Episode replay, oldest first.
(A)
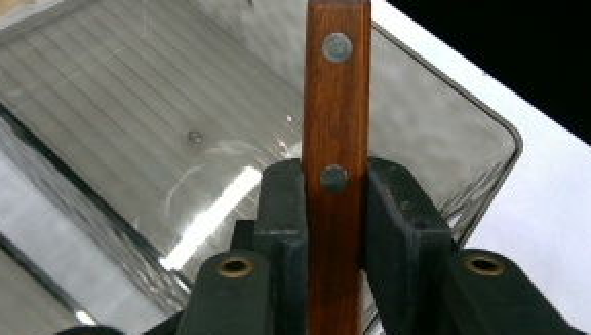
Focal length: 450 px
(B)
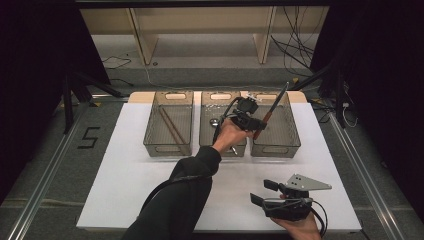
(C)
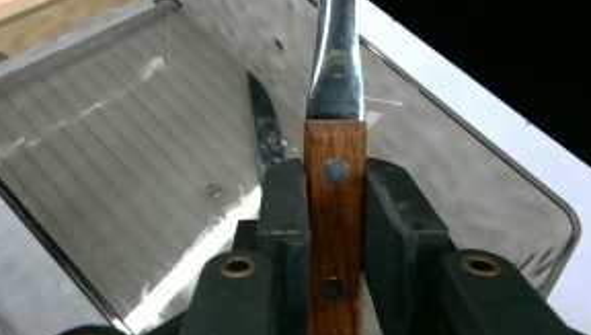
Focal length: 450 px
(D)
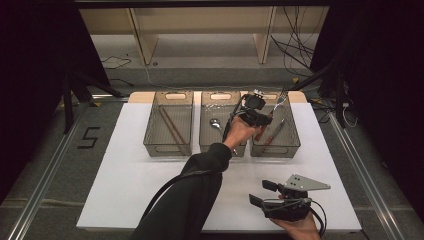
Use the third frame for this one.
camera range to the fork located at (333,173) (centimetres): 9.0
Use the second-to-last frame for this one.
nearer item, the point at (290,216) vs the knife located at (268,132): point at (290,216)
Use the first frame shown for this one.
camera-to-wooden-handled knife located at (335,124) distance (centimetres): 8.8
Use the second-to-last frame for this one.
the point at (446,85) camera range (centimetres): 31.3
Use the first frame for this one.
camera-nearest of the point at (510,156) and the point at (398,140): point at (510,156)
